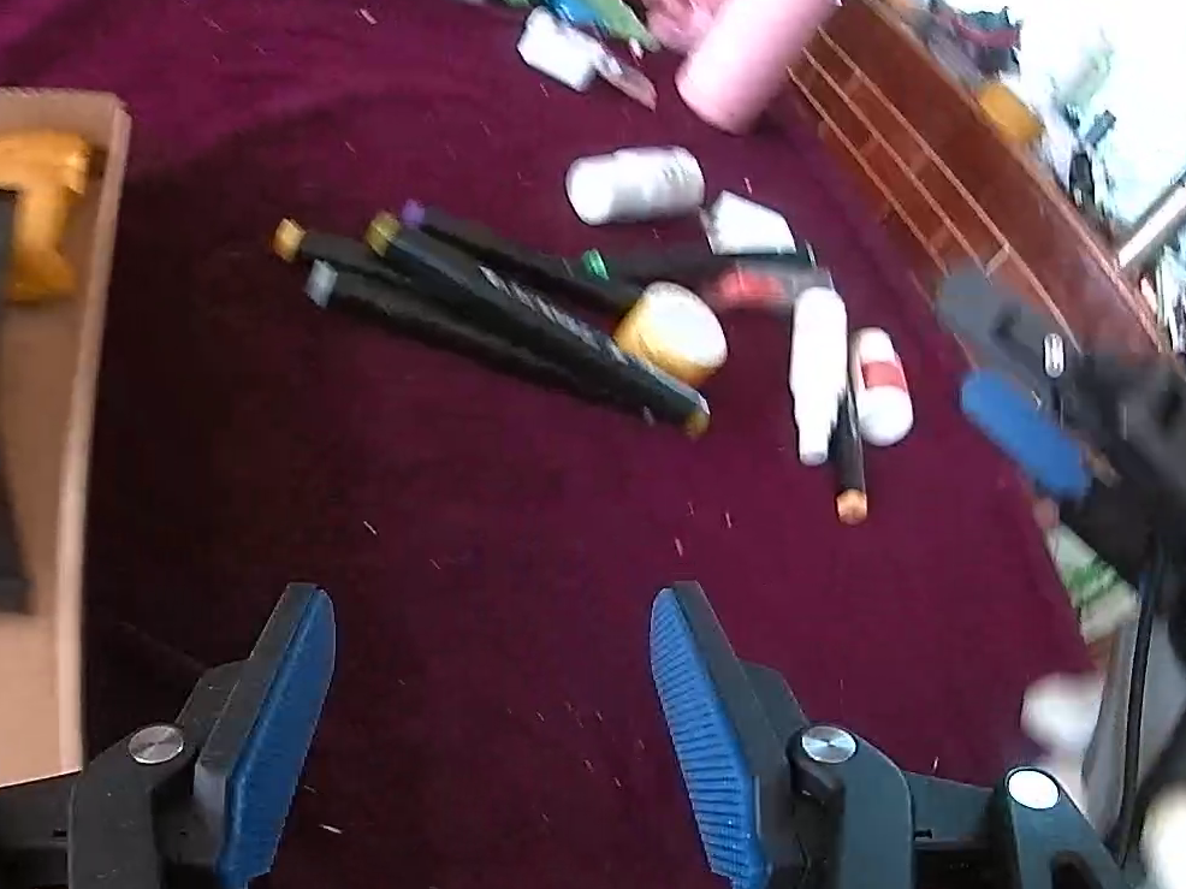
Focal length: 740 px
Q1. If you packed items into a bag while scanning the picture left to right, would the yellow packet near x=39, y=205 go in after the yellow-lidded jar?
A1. No.

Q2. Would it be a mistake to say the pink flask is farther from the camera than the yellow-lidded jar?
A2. No.

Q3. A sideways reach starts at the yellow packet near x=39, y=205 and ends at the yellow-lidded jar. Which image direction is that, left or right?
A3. Right.

